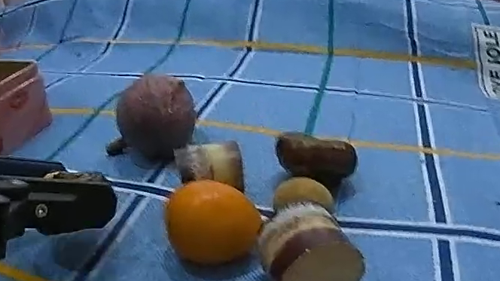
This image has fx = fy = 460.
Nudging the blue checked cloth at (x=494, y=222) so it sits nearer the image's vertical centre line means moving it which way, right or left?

Left

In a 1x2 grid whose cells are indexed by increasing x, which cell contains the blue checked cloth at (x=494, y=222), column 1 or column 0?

Column 1

